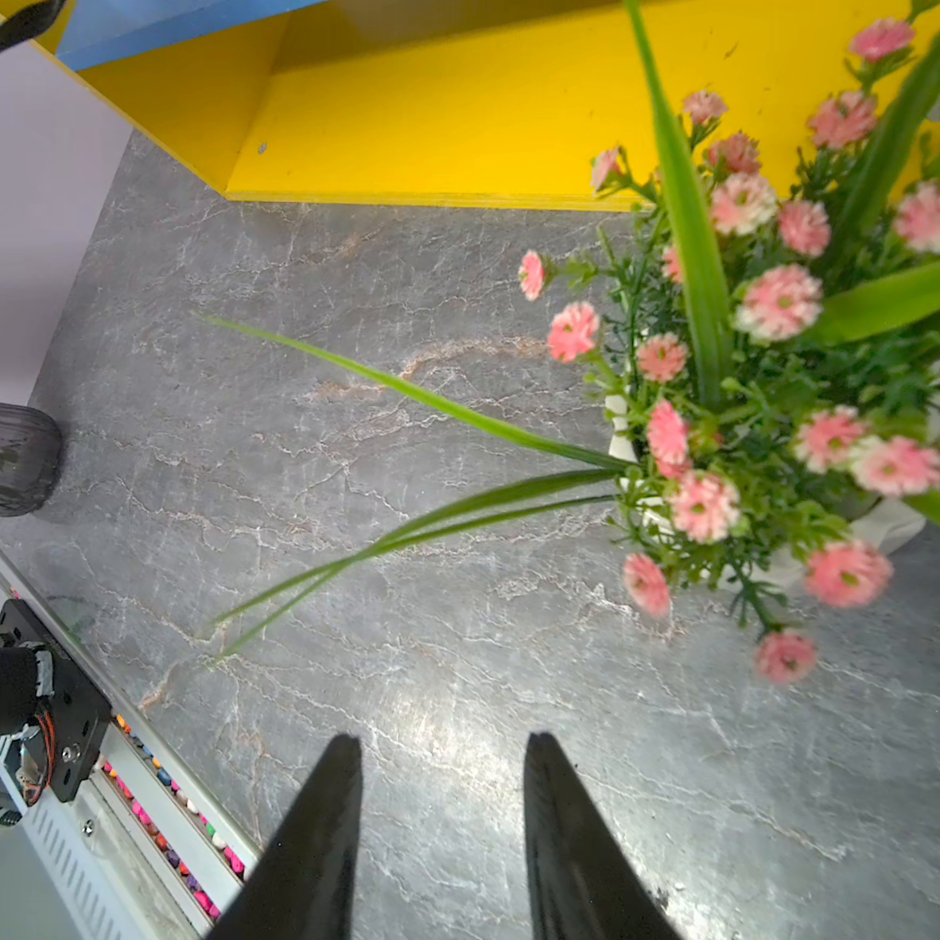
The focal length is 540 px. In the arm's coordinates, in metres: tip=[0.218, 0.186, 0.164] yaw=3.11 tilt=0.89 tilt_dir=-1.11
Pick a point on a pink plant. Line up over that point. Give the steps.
Pink plant: at (779, 309)
Spot straight below the gripper: (626, 693)
Gap right in the picture ≈ 0.062 m
Gap up in the picture ≈ 0.069 m
Picture right, in the arm's axes = (cos(yaw), sin(yaw)) = (cos(3.11), sin(3.11)) = (-1.000, 0.032)
Picture up, in the arm's axes = (-sin(yaw), cos(yaw)) = (-0.032, -1.000)
Move = gap right × picture right + gap up × picture up = 0.062 × (-1.000, 0.032) + 0.069 × (-0.032, -1.000) = (-0.064, -0.067) m
Target = tip + move = (0.218, 0.186) + (-0.064, -0.067) = (0.154, 0.119) m
Length of the move = √((-0.064)² + (-0.067)²) = 0.093 m
Lined up before moving (within 0.02 m)? 0.093 ≥ 0.02, so no
